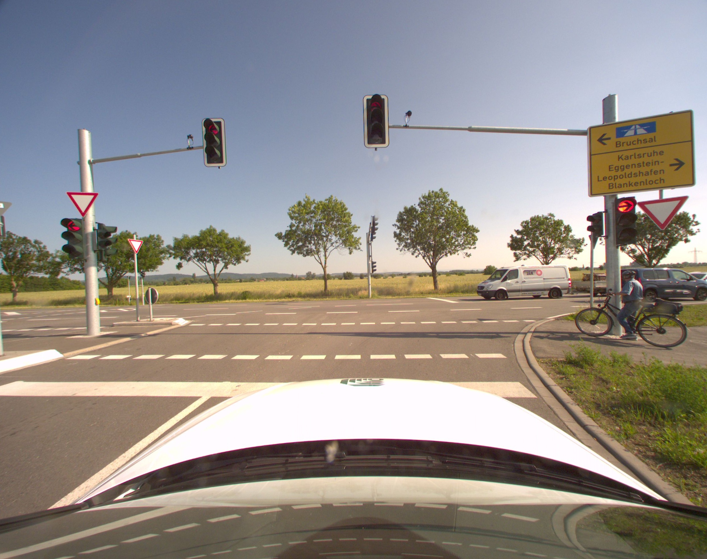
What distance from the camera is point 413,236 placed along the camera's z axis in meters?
37.1

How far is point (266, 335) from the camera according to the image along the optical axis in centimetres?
745

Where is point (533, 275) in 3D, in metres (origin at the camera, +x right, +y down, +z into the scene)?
(11.70, -0.13, 17.70)

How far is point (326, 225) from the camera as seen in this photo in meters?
30.9

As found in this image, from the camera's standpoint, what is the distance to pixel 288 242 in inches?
1247

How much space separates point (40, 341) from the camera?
717 cm

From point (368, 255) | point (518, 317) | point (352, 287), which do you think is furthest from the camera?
point (352, 287)

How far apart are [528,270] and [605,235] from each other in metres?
29.2

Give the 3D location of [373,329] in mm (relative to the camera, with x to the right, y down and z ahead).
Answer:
(475, 1555, 8170)

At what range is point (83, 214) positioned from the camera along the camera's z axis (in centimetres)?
785

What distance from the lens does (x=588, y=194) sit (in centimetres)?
682

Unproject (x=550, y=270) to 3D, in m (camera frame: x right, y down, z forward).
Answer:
(12.85, -0.49, 17.74)

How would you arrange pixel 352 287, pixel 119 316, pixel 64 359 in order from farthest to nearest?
1. pixel 352 287
2. pixel 119 316
3. pixel 64 359

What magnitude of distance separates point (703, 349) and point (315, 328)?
9074mm

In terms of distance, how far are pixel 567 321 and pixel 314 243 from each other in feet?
105

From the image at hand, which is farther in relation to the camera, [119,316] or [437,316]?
[119,316]

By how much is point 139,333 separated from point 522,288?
2002 cm

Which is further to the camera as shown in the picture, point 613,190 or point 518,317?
point 518,317

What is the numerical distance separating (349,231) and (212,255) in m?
17.9

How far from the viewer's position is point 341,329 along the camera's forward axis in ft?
27.1

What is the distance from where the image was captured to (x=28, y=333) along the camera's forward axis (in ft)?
29.7

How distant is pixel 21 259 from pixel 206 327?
163 feet
